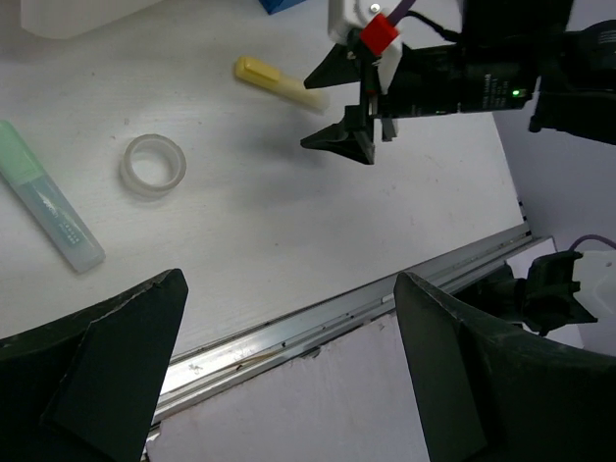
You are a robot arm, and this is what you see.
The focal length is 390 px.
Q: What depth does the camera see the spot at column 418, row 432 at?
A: 45.1 centimeters
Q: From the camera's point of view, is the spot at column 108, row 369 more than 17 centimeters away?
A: Nope
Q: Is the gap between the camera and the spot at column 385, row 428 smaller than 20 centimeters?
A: Nope
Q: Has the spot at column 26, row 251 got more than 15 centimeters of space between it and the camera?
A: Yep
